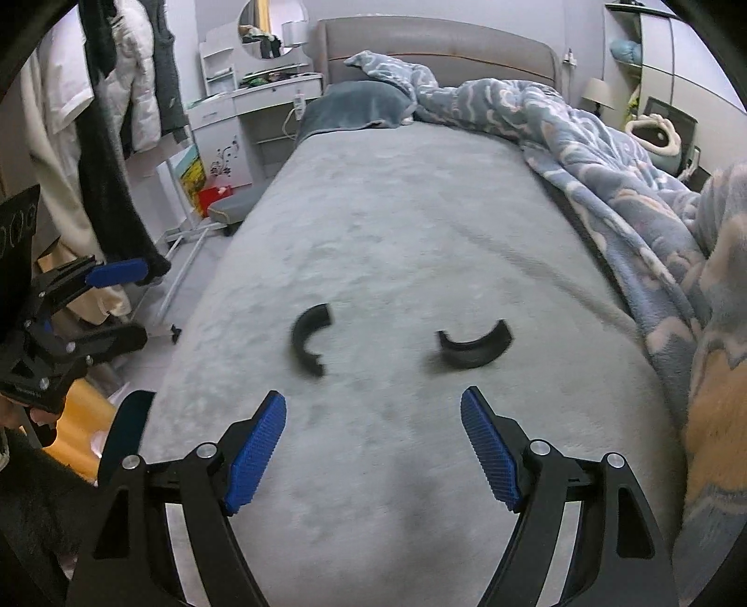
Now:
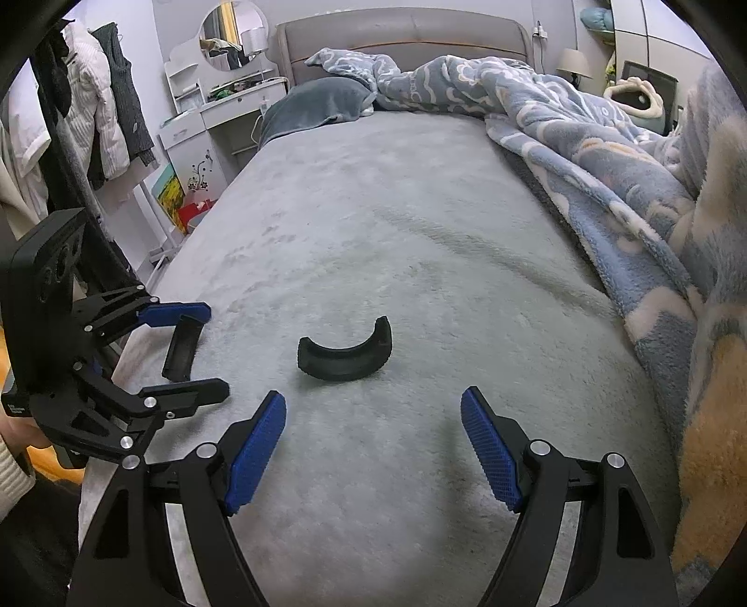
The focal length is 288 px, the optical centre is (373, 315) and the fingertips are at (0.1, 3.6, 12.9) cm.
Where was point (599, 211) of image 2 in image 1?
[630, 253]
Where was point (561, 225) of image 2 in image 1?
[598, 259]
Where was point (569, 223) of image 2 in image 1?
[606, 259]
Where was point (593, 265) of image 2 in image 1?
[624, 295]
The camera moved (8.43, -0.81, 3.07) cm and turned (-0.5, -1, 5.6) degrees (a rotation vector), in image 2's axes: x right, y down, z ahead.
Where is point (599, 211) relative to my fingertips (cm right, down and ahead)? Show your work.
Same point in image 1: (630, 253)
Lens distortion: too large to triangulate
Estimated depth ~ 17.6 cm
Right of the camera ~ 19.3 cm
Down from the camera ~ -8.8 cm
Offset = (right, down, depth) - fingertips = (19.3, -8.8, 17.6) - (0.1, 3.6, 12.9) = (19.2, -12.4, 4.7) cm
If I closed now, would that point be between the fingertips? no
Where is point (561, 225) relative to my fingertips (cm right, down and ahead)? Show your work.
Same point in image 1: (598, 259)
Lens distortion: too large to triangulate
Estimated depth ~ 23.0 cm
Right of the camera ~ 18.7 cm
Down from the camera ~ -8.9 cm
Offset = (right, down, depth) - fingertips = (18.7, -8.9, 23.0) - (0.1, 3.6, 12.9) = (18.6, -12.5, 10.1) cm
If I closed now, would that point be between the fingertips? no
